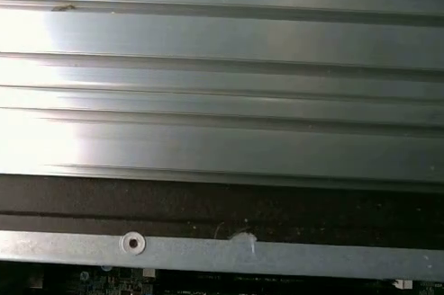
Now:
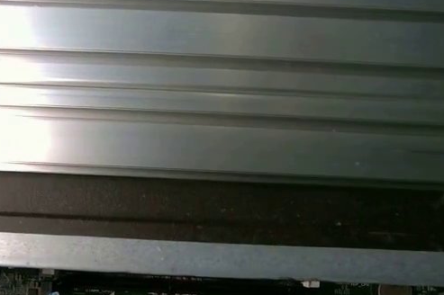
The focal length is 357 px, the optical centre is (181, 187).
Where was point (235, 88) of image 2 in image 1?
[312, 94]
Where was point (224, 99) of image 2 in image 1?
[301, 105]
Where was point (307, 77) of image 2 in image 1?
[382, 84]
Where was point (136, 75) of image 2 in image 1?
[215, 81]
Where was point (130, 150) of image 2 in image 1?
[208, 155]
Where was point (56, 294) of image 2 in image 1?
out of view
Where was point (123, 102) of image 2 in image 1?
[202, 107]
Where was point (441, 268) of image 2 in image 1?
on the gripper
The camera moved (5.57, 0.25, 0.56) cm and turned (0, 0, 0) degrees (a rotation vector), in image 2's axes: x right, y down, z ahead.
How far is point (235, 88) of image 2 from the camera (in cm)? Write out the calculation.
Same point in image 1: (312, 94)
Lens distortion: small
Without the rotation = (312, 94) rotated by (0, 0, 0) degrees = (312, 94)
Disparity in x = 312 - 235 = 77 px
Pixels from centre = 312 - 181 = 131 px
Depth = (focal length * move right - pixels from centre * move ahead) / disparity = (357 * 5.57 - 131 * 0.56) / 77 = (1988.49 - 73.36) / 77 = 1915.13 / 77 = 24.9 cm
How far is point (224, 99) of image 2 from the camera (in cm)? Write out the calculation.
Same point in image 1: (301, 105)
Lens distortion: small
Without the rotation = (301, 105) rotated by (0, 0, 0) degrees = (301, 105)
Disparity in x = 301 - 224 = 77 px
Pixels from centre = 301 - 181 = 120 px
Depth = (focal length * move right - pixels from centre * move ahead) / disparity = (357 * 5.57 - 120 * 0.56) / 77 = (1988.49 - 67.2) / 77 = 1921.29 / 77 = 25.0 cm
